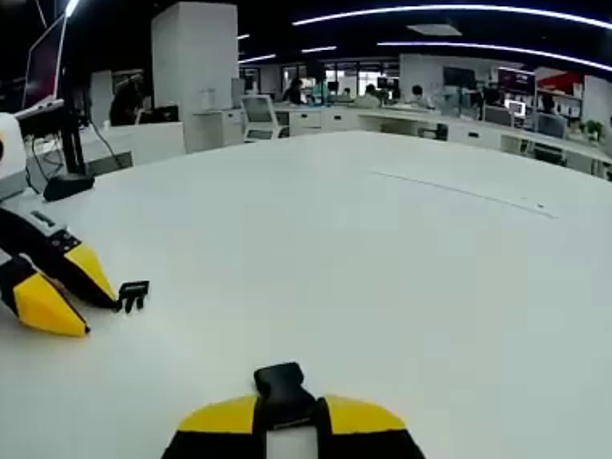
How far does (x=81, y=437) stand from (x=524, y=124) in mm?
4224

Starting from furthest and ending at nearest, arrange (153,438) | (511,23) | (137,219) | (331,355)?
(511,23), (137,219), (331,355), (153,438)

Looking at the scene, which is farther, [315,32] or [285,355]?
[315,32]

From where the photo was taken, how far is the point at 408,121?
2983mm

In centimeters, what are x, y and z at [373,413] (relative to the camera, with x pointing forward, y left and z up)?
(9.4, -2.2, -5.8)

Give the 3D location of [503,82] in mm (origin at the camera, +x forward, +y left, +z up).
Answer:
(3522, -2520, 1920)

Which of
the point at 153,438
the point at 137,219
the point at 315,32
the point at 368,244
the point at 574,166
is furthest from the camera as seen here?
the point at 315,32

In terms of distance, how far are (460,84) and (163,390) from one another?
17.487 feet

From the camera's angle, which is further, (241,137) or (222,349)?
(241,137)

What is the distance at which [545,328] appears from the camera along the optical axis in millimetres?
161

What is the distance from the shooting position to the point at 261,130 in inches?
130.27

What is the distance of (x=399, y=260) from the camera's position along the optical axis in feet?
0.806

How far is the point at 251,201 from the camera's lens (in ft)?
1.270

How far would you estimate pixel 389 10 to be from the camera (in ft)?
13.292

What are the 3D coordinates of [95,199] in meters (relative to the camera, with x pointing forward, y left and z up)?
(0.437, 0.313, 0.050)

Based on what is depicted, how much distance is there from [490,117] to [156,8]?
15.928 ft

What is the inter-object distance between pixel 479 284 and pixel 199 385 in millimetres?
186

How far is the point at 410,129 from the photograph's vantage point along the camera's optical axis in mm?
3016

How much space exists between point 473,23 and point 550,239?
5.641 m

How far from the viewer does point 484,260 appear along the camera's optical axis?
241 mm

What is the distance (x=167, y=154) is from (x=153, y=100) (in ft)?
11.655

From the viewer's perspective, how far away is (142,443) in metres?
0.103

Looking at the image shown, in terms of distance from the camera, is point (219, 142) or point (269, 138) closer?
point (269, 138)
